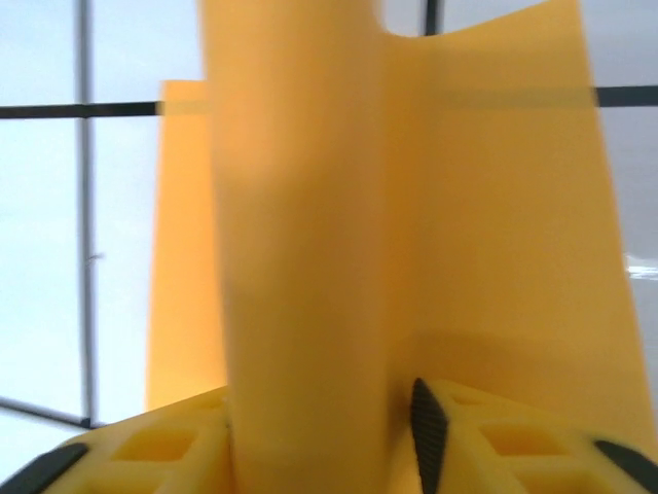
What's farther from the viewpoint: the spot at (341, 453) or the spot at (486, 279)?
The spot at (486, 279)

What's farther from the viewpoint: the spot at (106, 110) or the spot at (404, 24)?
The spot at (106, 110)

What's farther from the viewpoint: the spot at (57, 25) or the spot at (286, 90)?
The spot at (57, 25)

Not the pixel distance, the real one: how far is the spot at (286, 90) from the spot at (57, 25), in centimetres?
10 cm

